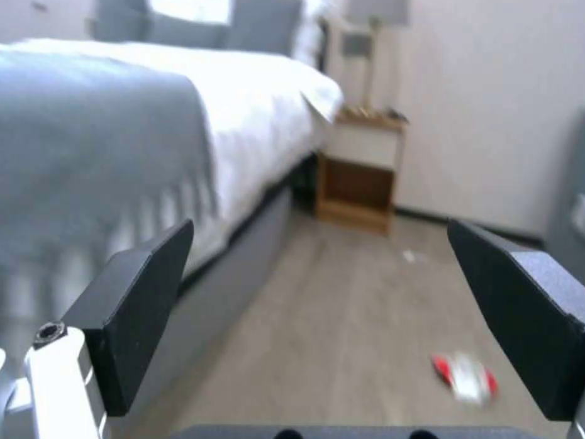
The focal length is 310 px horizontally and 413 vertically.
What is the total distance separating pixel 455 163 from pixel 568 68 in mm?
585

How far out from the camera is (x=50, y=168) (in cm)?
33.8

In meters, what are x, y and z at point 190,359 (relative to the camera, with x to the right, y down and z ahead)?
(-0.265, 0.273, 0.795)

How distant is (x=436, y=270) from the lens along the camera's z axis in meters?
1.381

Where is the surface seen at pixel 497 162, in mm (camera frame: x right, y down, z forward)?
(1129, -235, 1680)

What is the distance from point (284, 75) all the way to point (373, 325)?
2.652 feet

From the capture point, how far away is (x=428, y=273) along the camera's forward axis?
1.353m

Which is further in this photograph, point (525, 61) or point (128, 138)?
point (525, 61)

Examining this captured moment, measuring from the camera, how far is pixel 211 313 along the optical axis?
838 millimetres

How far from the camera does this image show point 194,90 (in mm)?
601

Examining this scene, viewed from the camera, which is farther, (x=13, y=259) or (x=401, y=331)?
(x=401, y=331)

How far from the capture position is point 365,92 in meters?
1.639

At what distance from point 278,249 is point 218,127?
2.428 feet

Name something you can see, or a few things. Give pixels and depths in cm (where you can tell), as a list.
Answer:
- bed (114, 138): 41.7 cm
- nightstand (361, 169)

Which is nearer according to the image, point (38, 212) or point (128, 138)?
point (38, 212)

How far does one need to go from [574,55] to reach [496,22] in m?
0.370

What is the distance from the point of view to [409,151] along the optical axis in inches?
71.02

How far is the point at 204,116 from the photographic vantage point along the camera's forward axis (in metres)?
0.602
